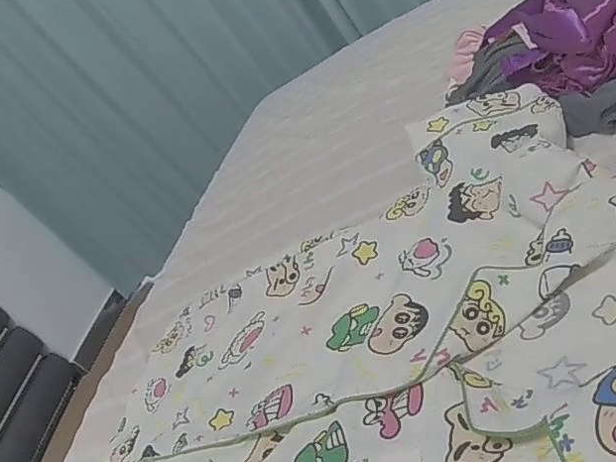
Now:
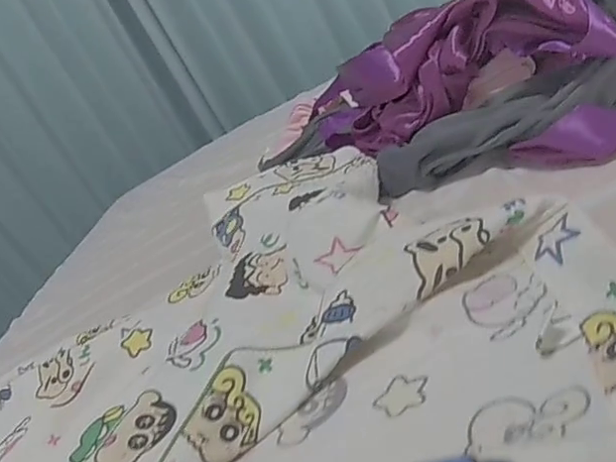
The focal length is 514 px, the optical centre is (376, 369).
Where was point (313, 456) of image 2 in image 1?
[552, 347]
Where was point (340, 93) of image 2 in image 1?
[514, 28]
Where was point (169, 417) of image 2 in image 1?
[422, 315]
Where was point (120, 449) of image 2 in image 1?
[387, 338]
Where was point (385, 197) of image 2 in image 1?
[570, 138]
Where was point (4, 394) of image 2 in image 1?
[233, 293]
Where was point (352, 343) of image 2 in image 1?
[573, 269]
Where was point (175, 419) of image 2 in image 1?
[429, 317]
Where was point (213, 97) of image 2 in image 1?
[348, 3]
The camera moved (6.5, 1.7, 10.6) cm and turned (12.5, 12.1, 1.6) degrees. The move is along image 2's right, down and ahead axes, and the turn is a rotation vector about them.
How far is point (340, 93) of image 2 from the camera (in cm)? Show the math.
Match in image 1: (514, 28)
Lens distortion: too large to triangulate
Estimated depth ≈ 50.2 cm
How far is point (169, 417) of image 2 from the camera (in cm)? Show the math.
Match in image 1: (422, 315)
Lens distortion: too large to triangulate
Estimated depth ≈ 26.1 cm
